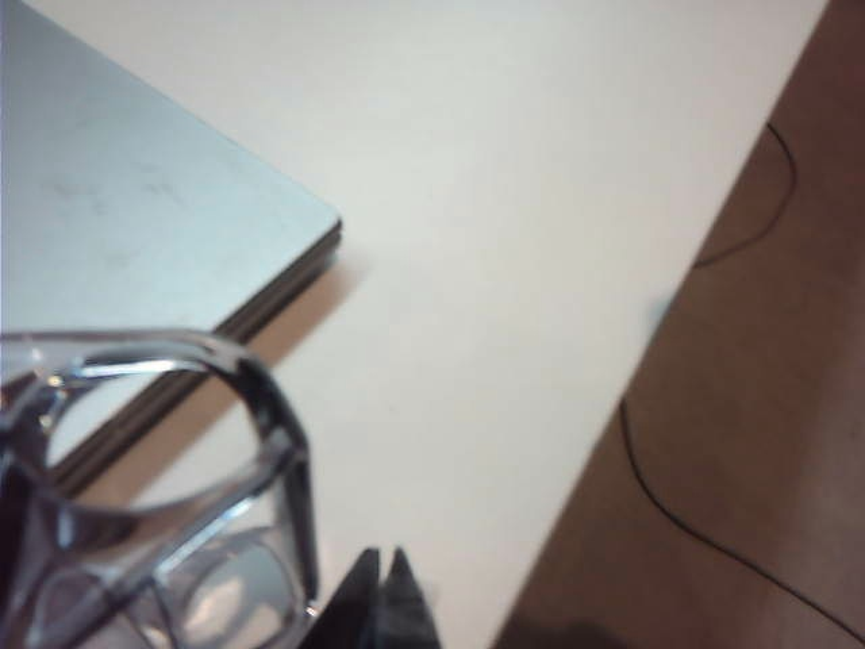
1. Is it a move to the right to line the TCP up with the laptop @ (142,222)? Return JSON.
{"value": false}
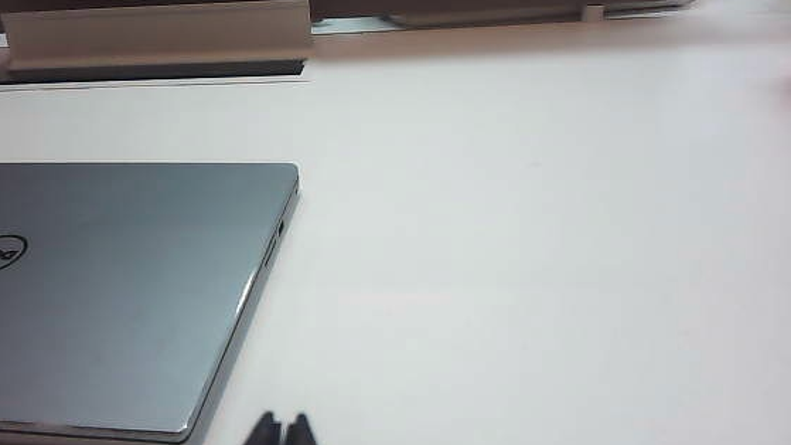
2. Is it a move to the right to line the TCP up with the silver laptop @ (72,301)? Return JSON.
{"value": false}
